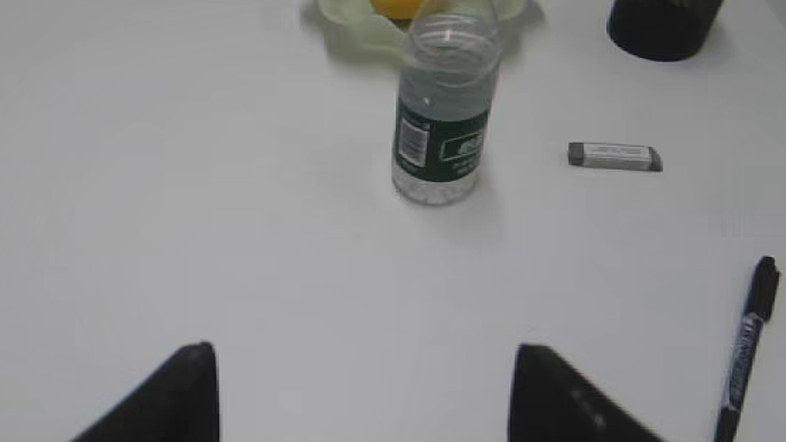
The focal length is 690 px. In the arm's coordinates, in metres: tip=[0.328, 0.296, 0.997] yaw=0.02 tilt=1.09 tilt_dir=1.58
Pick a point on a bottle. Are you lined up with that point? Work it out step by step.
Bottle: at (454, 48)
Where the gripper would land if lowered straight down: below the image
Error right in the image ≈ 0.054 m
Error up in the image ≈ 0.261 m
Image right, in the arm's axes = (cos(yaw), sin(yaw)) = (cos(0.02), sin(0.02)) = (1.000, 0.020)
Image up, in the arm's axes = (-sin(yaw), cos(yaw)) = (-0.020, 1.000)
Move = error right · image right + error up · image up = 0.054 · (1.000, 0.020) + 0.261 · (-0.020, 1.000) = (0.049, 0.262) m
Target = tip + move = (0.328, 0.296) + (0.049, 0.262) = (0.377, 0.558) m
Length of the move = √(0.049² + 0.262²) = 0.267 m
Lined up (within 0.02 m)? 0.267 ≥ 0.02, so no
